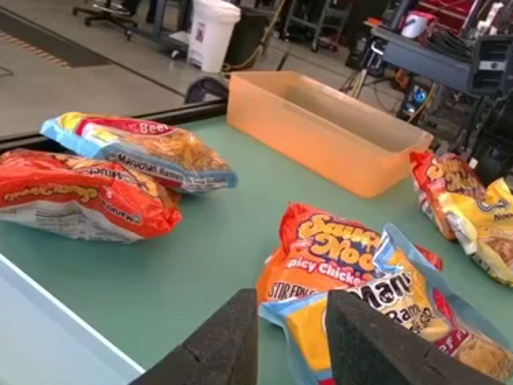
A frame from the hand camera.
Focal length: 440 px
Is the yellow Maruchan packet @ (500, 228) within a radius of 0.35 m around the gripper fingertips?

no

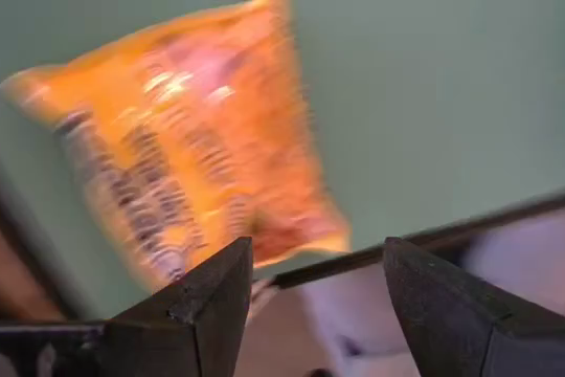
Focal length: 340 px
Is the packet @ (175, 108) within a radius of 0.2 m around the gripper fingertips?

yes

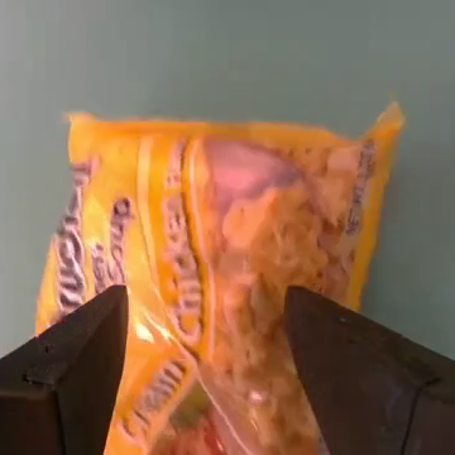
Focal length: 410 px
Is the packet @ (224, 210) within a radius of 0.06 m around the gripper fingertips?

yes

